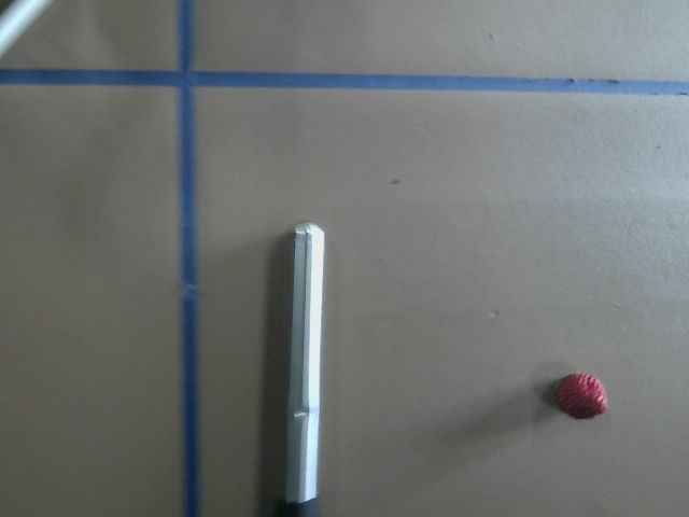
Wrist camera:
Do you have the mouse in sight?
No
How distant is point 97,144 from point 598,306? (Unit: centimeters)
I'd say 35.7 cm.
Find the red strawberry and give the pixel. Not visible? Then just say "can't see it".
581,396
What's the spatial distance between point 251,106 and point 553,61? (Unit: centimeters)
Around 21.4 cm, point to point.
